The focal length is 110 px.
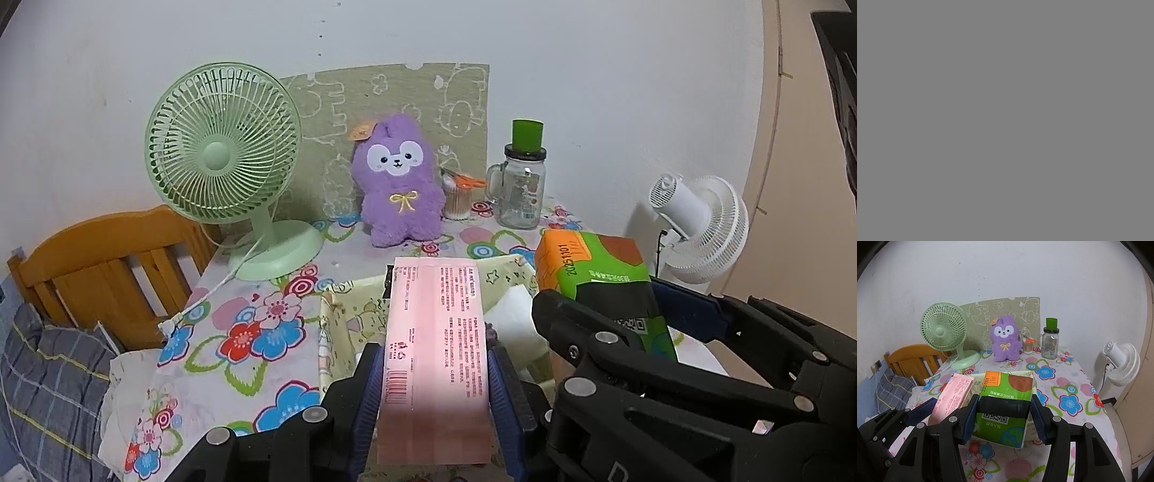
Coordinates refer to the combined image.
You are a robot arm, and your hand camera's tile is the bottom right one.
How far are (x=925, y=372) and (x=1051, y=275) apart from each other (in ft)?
3.618

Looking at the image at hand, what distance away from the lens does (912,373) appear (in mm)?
802

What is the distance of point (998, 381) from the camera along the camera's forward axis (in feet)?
0.378

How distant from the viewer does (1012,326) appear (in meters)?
0.514

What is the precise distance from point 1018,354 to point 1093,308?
538mm

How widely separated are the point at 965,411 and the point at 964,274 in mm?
642

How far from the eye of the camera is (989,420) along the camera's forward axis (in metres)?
0.093

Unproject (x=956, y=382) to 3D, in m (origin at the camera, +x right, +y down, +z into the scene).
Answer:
(-0.067, 0.020, 0.149)

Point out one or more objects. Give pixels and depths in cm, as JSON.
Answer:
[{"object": "green pack", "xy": [1005, 404], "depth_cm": 10.0}]

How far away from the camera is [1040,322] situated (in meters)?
0.548

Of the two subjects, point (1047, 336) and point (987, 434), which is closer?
point (987, 434)

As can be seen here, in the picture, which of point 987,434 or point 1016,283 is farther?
point 1016,283

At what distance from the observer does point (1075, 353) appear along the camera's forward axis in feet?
2.036

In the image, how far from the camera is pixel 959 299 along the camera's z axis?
50.2 centimetres

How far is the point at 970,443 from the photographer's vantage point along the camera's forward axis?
0.233 m

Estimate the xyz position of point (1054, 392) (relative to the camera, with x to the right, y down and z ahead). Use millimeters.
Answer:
(165, 81, 344)

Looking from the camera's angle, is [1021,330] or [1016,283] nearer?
[1016,283]

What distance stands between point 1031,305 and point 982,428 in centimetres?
57.7
